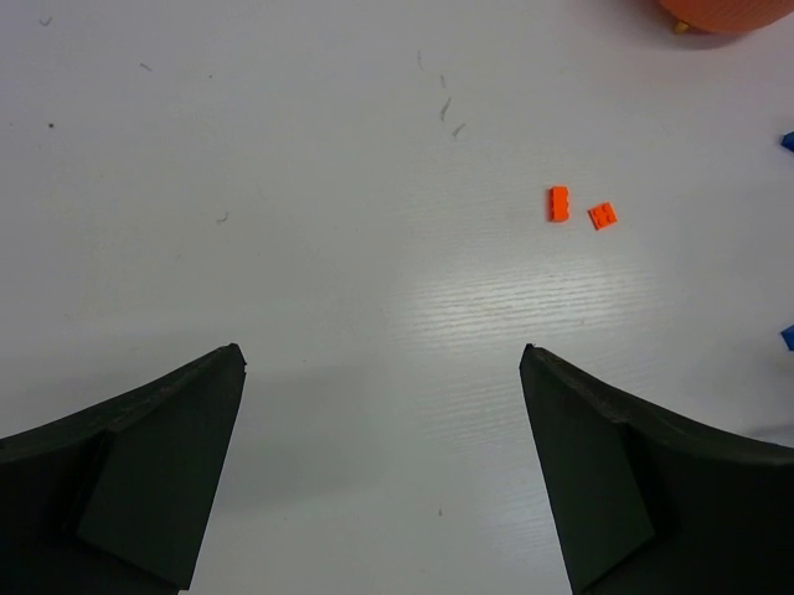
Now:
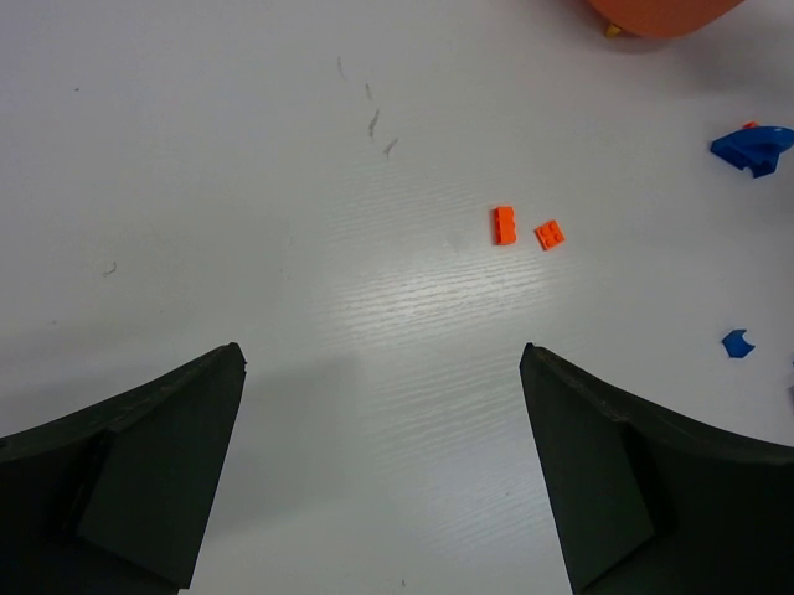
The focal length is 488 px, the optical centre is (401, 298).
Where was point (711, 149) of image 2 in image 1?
[782, 142]
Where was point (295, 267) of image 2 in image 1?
[368, 228]
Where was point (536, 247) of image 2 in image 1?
[588, 227]
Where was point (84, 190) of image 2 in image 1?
[207, 155]
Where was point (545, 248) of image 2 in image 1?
[597, 228]
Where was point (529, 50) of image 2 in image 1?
[594, 46]
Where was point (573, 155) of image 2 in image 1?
[631, 144]
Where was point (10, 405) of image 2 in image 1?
[141, 319]
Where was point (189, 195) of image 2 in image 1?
[286, 163]
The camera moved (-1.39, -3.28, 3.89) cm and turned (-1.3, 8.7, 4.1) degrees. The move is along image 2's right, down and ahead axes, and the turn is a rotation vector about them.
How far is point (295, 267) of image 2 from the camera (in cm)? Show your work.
Same point in image 1: (368, 228)
Lens distortion: small
With the camera's turn undone = (368, 228) rotated by (1.3, -8.7, -4.1) degrees = (286, 220)
Parallax in y = 220 - 267 = -47 px
Pixels from centre = 220 - 298 = -78 px
Depth = (focal length * move down - pixels from centre * move ahead) / parallax = (488 * (-3.28) - (-78) * 3.89) / (-47) = (-1600.64 - (-303.42)) / (-47) = -1297.22 / (-47) = 27.6 cm
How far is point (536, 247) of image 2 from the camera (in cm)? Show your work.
Same point in image 1: (588, 227)
Lens distortion: small
With the camera's turn undone = (588, 227) rotated by (1.3, -8.7, -4.1) degrees = (502, 209)
Parallax in y = 209 - 247 = -38 px
Pixels from centre = 209 - 298 = -89 px
Depth = (focal length * move down - pixels from centre * move ahead) / parallax = (488 * (-3.28) - (-89) * 3.89) / (-38) = (-1600.64 - (-346.21)) / (-38) = -1254.43 / (-38) = 33.0 cm
